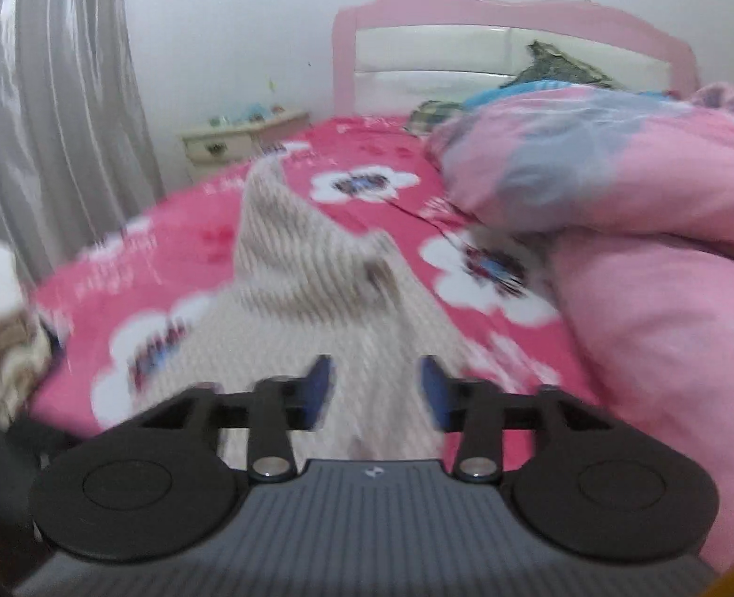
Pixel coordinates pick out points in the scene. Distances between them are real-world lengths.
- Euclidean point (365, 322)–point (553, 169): 22.8 cm
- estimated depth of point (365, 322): 27.4 cm
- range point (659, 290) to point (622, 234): 7.1 cm
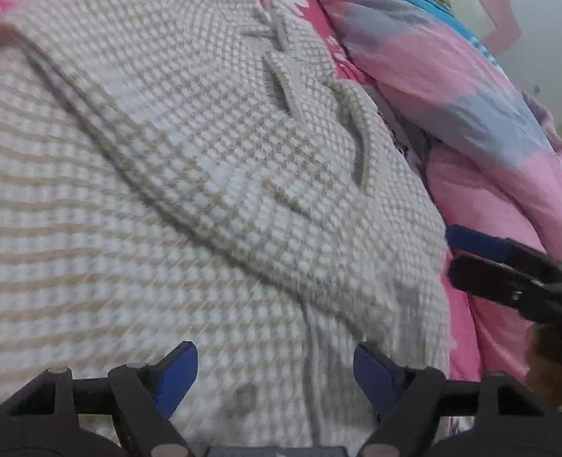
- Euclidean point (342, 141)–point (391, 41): 36.5 cm
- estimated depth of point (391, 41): 58.9 cm
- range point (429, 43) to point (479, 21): 106.3 cm
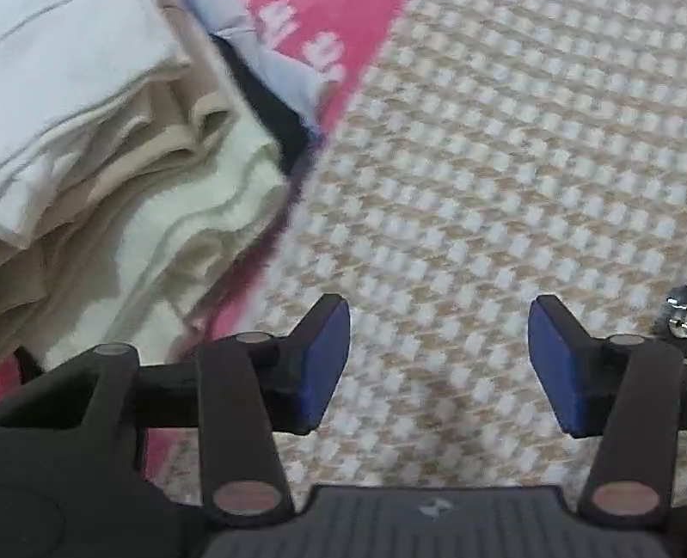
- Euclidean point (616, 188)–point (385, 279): 9.6 cm
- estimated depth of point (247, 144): 27.7 cm
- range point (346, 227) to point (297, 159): 5.1 cm
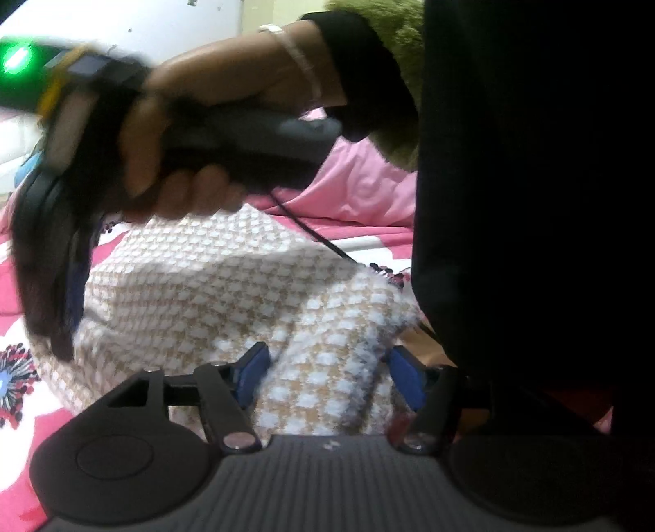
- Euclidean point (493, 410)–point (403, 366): 5.0 cm
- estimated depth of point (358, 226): 48.9 cm
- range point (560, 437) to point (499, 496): 2.6 cm
